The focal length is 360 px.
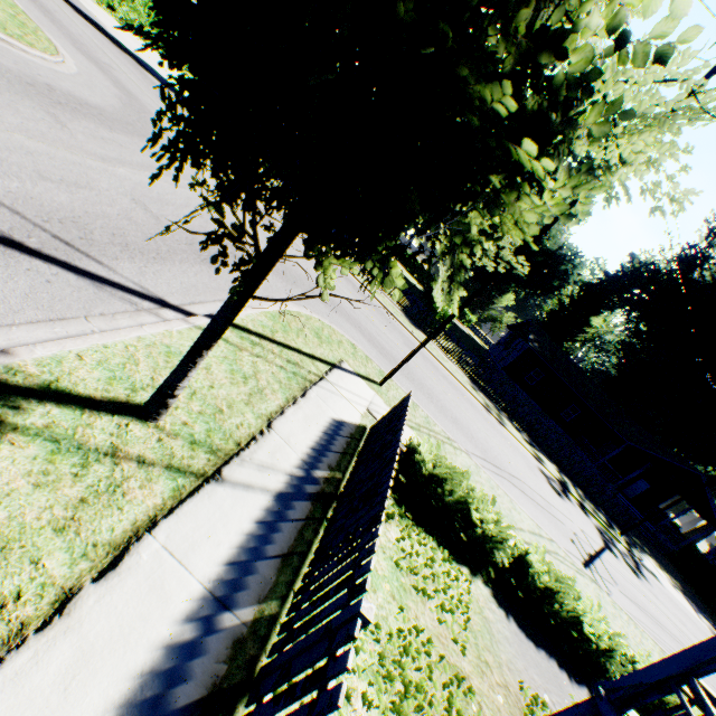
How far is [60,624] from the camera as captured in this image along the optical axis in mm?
2283

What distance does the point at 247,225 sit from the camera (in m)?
11.9

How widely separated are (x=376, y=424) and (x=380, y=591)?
10.2ft

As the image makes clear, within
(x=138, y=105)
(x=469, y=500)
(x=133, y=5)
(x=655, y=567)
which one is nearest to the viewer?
(x=469, y=500)

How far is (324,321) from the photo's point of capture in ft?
33.7

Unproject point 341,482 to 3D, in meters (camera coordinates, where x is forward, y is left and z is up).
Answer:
(5.50, 0.25, -1.92)

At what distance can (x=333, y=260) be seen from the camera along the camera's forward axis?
2598mm

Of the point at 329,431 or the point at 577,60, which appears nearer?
the point at 577,60

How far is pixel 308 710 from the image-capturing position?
2.07m

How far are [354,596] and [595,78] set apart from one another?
12.2ft

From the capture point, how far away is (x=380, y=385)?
9.73 meters

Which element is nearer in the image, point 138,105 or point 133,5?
point 138,105

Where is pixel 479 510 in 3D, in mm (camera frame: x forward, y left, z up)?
(6992, -2371, -2983)

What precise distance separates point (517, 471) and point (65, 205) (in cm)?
1574

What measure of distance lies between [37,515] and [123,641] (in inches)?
42.6

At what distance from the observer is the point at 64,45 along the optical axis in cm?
1170

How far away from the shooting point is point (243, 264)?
2.62 meters

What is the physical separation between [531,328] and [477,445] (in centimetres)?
2795

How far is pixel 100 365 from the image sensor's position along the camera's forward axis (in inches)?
152

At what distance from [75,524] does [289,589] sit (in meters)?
2.00

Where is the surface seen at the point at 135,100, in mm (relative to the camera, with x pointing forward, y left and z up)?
(13156, 8161, 9477)

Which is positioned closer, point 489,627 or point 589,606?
point 489,627

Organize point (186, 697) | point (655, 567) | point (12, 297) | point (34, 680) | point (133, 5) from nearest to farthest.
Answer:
point (34, 680) < point (186, 697) < point (12, 297) < point (655, 567) < point (133, 5)
